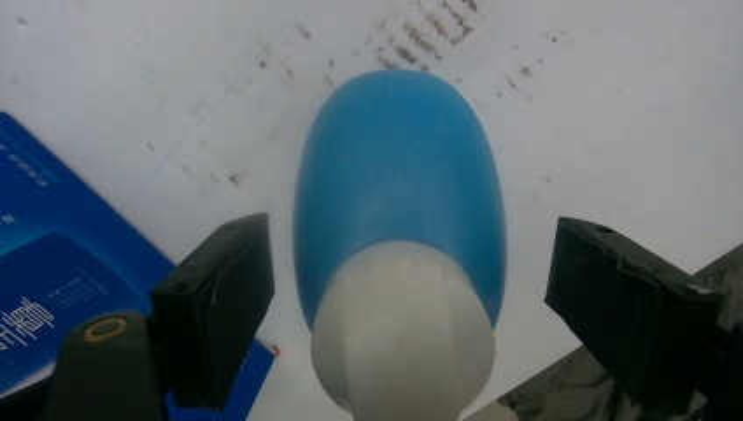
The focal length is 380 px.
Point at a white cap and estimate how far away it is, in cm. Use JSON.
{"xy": [403, 341], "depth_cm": 5.0}
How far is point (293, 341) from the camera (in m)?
0.29
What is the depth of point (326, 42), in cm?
22.5
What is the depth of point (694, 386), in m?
0.07
